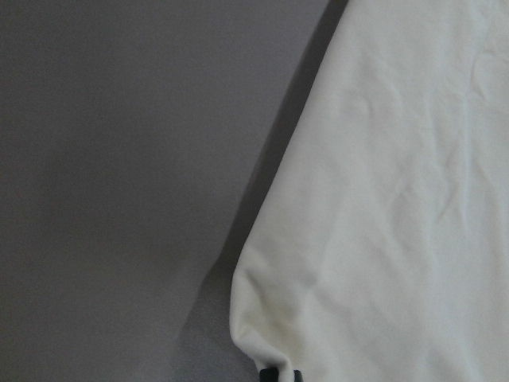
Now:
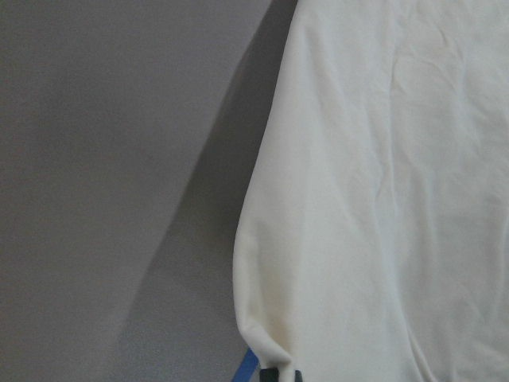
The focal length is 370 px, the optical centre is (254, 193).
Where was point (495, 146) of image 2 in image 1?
out of view
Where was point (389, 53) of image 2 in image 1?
[464, 50]
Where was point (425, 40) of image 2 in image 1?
[507, 36]
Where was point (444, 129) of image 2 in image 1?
out of view
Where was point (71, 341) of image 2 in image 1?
out of view
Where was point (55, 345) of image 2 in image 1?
out of view
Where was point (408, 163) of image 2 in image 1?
[482, 180]
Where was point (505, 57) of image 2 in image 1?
out of view
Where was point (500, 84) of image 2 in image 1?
out of view
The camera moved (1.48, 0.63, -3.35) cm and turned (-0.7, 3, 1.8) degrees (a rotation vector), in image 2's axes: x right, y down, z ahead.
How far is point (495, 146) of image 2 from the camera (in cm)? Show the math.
Same point in image 1: out of view, so can't triangulate
Depth by eye ~ 27.8 cm
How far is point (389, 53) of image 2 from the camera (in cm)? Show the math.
Same point in image 1: (464, 50)
Lens distortion: small
Corrected for the turn = (464, 50) rotated by (0.7, -3, -1.8) degrees = (436, 43)
Disparity in x = 436 - 389 = 47 px
Pixels from centre = 436 - 254 = 182 px
Depth = (focal length * move right - pixels from centre * move ahead) / disparity = (370 * 1.48 - 182 * (-3.35)) / 47 = (547.6 - (-609.7)) / 47 = 1157.3 / 47 = 24.6 cm
